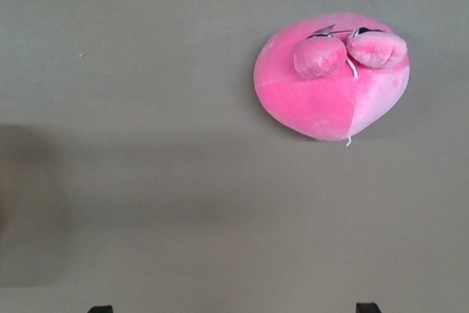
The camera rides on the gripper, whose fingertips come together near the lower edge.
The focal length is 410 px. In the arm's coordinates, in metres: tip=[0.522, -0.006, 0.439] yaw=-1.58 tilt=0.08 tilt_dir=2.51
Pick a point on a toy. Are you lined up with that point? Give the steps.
Toy: at (331, 71)
Spot straight below the gripper: (265, 149)
Gap right in the image ≈ 0.070 m
Gap up in the image ≈ 0.105 m
Image right, in the arm's axes = (cos(yaw), sin(yaw)) = (cos(-1.58), sin(-1.58)) = (-0.009, -1.000)
Image up, in the arm's axes = (-sin(yaw), cos(yaw)) = (1.000, -0.009)
Move = gap right · image right + gap up · image up = 0.070 · (-0.009, -1.000) + 0.105 · (1.000, -0.009) = (0.104, -0.071) m
Goal = tip + move = (0.522, -0.006) + (0.104, -0.071) = (0.626, -0.077) m
Length of the move = √(0.104² + (-0.071)²) = 0.126 m
Lined up (within 0.02 m)? 0.126 ≥ 0.02, so no
